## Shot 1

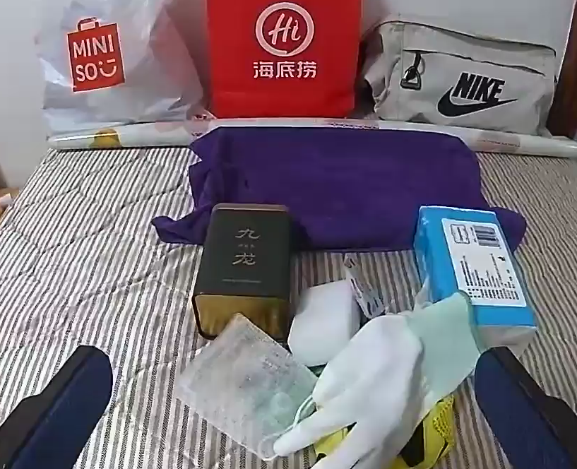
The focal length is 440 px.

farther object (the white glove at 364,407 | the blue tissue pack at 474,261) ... the blue tissue pack
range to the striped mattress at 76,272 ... 43 centimetres
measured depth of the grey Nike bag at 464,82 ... 61 centimetres
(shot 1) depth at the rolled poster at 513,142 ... 63 centimetres
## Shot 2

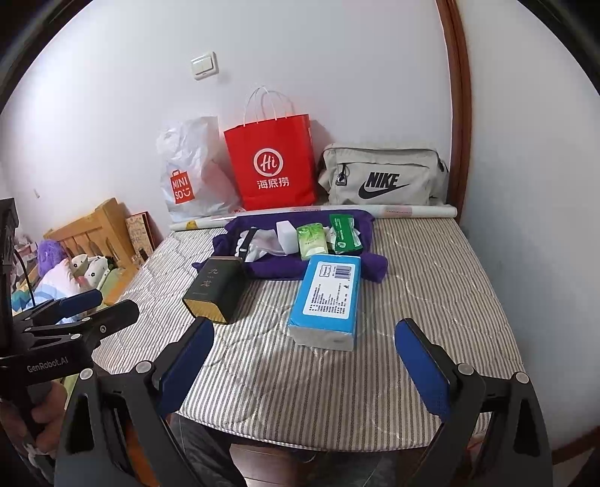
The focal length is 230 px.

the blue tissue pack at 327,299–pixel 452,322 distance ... 22 centimetres
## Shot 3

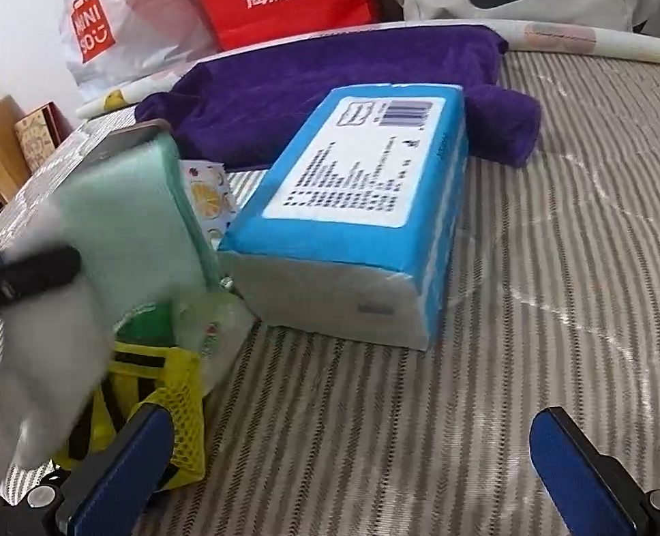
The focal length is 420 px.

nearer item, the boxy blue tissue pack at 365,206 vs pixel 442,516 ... pixel 442,516
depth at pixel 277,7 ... 49 centimetres
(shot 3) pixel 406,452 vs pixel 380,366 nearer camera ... pixel 406,452
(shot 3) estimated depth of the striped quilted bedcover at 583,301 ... 18 centimetres
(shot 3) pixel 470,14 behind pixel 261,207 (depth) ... 21 centimetres
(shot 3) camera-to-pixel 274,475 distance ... 17 centimetres
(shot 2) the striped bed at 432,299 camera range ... 37 centimetres
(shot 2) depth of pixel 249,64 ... 52 centimetres
